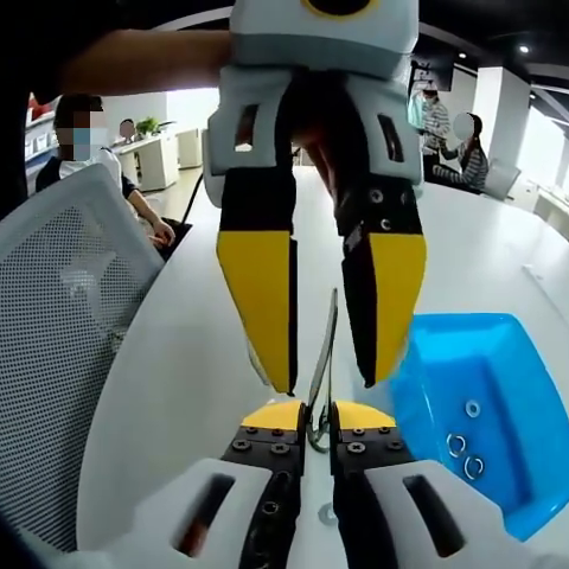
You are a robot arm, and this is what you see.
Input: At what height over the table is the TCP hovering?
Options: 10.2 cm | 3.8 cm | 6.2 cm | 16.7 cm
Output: 3.8 cm
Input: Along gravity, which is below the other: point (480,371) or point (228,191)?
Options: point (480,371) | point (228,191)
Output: point (480,371)
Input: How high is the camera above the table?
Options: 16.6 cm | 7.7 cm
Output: 16.6 cm
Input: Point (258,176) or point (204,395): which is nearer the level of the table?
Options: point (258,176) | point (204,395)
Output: point (204,395)
